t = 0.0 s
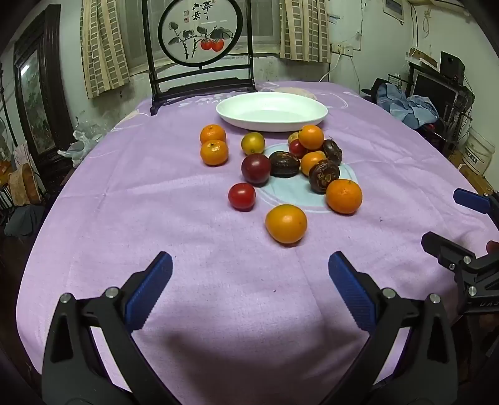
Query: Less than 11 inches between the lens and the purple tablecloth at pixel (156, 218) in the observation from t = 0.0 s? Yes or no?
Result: yes
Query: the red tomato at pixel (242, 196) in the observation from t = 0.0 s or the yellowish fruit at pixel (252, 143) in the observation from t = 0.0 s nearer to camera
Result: The nearer one is the red tomato.
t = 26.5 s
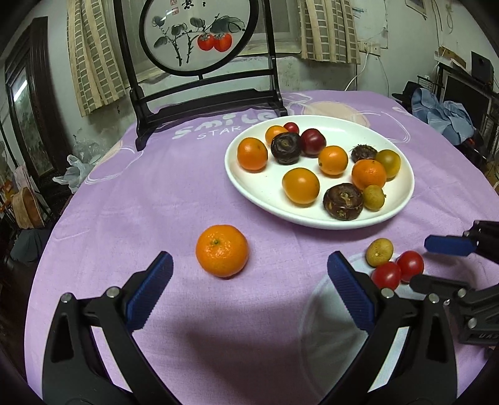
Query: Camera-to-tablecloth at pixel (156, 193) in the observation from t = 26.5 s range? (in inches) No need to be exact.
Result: Somewhere near 10 inches.
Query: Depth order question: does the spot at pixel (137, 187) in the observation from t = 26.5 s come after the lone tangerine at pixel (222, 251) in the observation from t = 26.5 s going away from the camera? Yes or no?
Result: yes
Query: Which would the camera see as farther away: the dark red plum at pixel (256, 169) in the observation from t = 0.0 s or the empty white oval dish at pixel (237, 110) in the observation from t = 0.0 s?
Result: The empty white oval dish, I'd say.
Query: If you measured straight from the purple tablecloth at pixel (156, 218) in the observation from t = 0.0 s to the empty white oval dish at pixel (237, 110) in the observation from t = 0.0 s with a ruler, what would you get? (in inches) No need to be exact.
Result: Somewhere around 14 inches.
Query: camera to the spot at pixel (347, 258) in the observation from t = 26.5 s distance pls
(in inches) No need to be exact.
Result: Approximately 6 inches.
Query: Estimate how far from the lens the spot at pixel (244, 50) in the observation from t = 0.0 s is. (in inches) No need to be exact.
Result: It's 38 inches away.
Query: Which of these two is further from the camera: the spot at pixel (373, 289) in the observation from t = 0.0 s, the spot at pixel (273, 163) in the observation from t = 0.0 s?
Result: The spot at pixel (273, 163) in the observation from t = 0.0 s, I'd say.
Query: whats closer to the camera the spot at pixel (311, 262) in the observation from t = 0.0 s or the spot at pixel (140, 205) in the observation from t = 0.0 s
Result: The closer one is the spot at pixel (311, 262) in the observation from t = 0.0 s.
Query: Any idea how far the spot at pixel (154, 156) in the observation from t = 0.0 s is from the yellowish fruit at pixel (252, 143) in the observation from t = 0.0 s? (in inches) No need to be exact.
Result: 7 inches
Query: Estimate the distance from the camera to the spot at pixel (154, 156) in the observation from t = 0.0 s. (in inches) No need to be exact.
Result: The camera is 12 inches from the spot at pixel (154, 156) in the observation from t = 0.0 s.
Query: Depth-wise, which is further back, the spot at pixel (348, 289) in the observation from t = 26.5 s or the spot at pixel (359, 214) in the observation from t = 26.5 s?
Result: It's the spot at pixel (359, 214) in the observation from t = 26.5 s.
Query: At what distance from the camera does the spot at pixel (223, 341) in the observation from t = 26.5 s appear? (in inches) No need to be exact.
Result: Depth: 5 inches.
